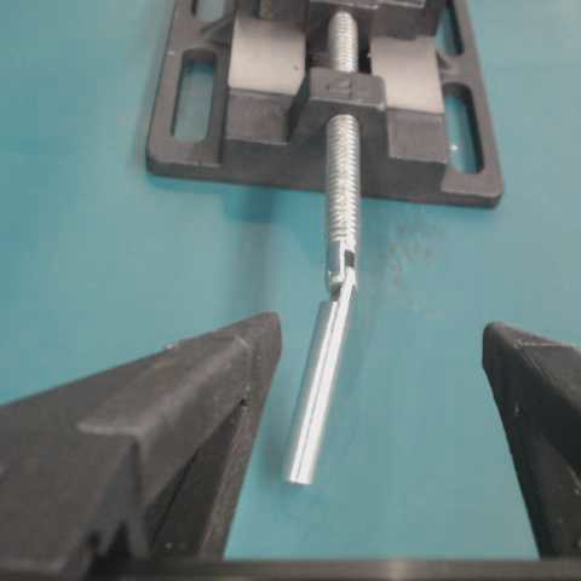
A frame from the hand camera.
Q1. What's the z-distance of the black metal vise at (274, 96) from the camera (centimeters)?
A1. roughly 34.2 cm

